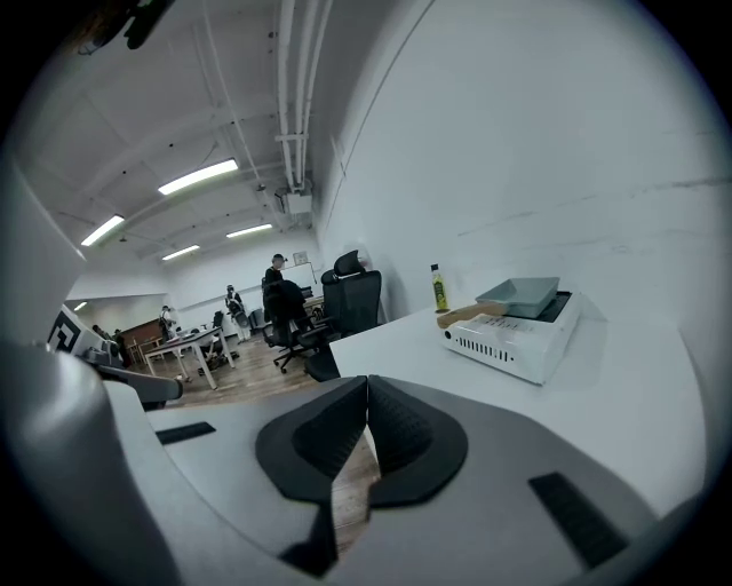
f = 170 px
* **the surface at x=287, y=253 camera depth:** 5.29 m
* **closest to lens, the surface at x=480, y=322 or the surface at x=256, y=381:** the surface at x=480, y=322
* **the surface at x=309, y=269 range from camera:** 5.37 m
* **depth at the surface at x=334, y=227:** 2.95 m
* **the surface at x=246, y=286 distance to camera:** 4.90 m
